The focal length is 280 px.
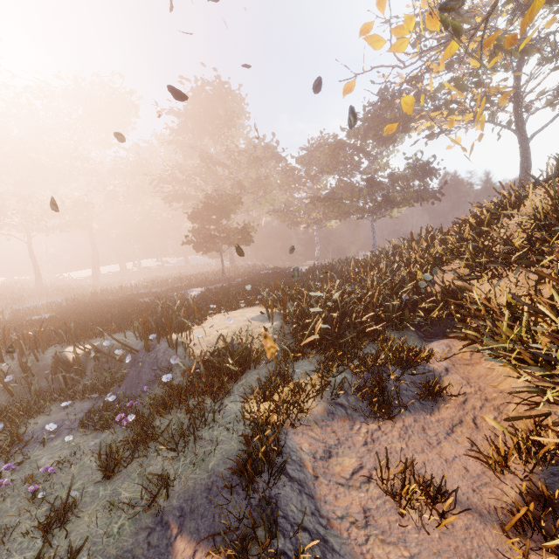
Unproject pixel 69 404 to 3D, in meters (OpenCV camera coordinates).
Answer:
(-5.90, 3.52, 7.85)

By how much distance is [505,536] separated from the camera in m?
3.35

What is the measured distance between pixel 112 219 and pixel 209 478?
7516cm

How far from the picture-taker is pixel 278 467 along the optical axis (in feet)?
13.5

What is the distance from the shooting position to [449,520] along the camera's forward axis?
3.32 metres

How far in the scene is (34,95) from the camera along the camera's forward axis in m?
40.9

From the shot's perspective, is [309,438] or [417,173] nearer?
[309,438]

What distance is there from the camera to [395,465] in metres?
4.62

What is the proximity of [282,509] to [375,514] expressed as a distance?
1346 millimetres

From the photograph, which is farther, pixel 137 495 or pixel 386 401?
pixel 386 401

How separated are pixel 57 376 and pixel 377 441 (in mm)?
10213

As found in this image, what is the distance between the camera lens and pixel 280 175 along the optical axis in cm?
4597

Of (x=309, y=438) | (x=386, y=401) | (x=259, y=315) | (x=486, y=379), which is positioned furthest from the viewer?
(x=259, y=315)

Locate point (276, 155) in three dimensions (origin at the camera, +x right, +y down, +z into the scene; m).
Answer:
(-0.43, -17.42, 39.41)

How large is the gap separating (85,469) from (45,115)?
58058 millimetres

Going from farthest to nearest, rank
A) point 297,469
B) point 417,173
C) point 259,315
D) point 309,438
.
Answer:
point 417,173
point 259,315
point 309,438
point 297,469

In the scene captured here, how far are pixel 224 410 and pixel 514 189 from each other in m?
12.3

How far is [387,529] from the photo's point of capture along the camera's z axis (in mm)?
3627

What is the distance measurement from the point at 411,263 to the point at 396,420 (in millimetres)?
8824

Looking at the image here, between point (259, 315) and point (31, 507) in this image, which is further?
point (259, 315)

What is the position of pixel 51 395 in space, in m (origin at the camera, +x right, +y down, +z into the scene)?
(-6.85, 3.48, 8.41)

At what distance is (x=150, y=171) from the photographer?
49.5 m

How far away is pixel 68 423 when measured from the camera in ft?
23.0
